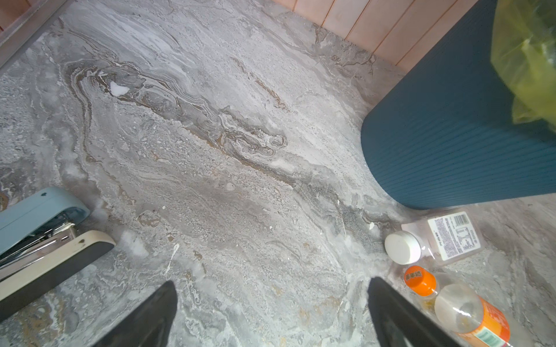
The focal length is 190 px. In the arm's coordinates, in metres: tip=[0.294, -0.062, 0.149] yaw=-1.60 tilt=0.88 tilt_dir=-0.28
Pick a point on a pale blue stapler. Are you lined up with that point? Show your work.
Pale blue stapler: at (45, 251)
Going straight down, the gripper lands at: (234, 275)
Offset right in the picture ≈ -0.156 m
Offset up in the picture ≈ 0.021 m
Picture right, in the arm's axes = (cos(yaw), sin(yaw)) = (cos(-1.60), sin(-1.60)) = (-0.029, -1.000)
Picture up, in the arm's axes = (-sin(yaw), cos(yaw)) = (1.000, -0.029)
Move = offset right * picture right + offset up * picture up = -0.156 * (-0.029, -1.000) + 0.021 * (1.000, -0.029) = (0.026, 0.155) m
New position = tip + move = (0.294, -0.062) + (0.026, 0.155) = (0.320, 0.093) m
Distance to move = sqrt(0.026^2 + 0.155^2) = 0.157 m
Lined up (within 0.02 m)? 0.157 >= 0.02, so no
